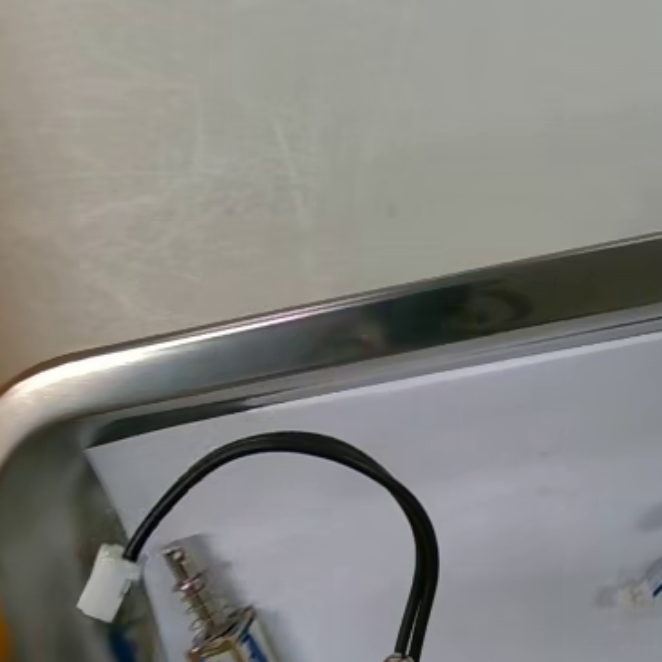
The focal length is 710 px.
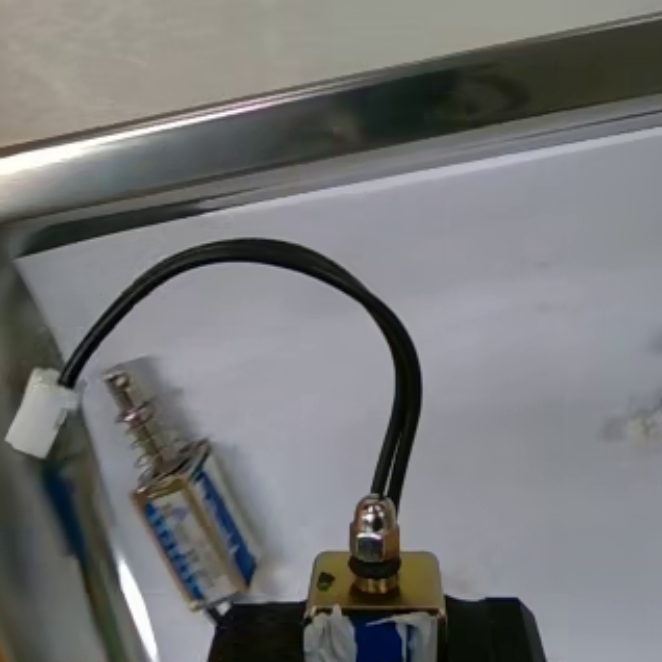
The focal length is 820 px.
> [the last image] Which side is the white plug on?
left
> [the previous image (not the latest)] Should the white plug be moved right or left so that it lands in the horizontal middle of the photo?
right
